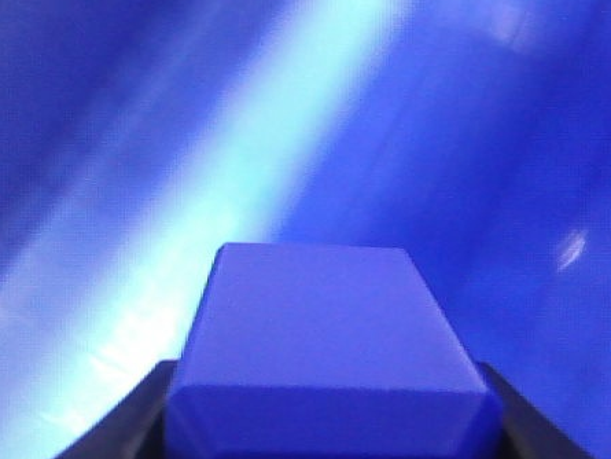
Query: What's the camera's distance to the surface at (239,272)? In millimetres, please. Roughly is fine.
Result: 134 millimetres
Query: Measure the straight-line distance from the surface at (544,98) to the surface at (50,450). In millimetres, please. Roughly is fine.
Result: 271 millimetres
Query: How far away from the viewer does the surface at (413,57) sit? In millimetres, please. Roughly is fine.
Result: 339 millimetres
Query: Tell me by how much the surface at (276,39) is farther from the camera than the surface at (50,450). In millimetres, please. Roughly is fine.
Result: 65 millimetres
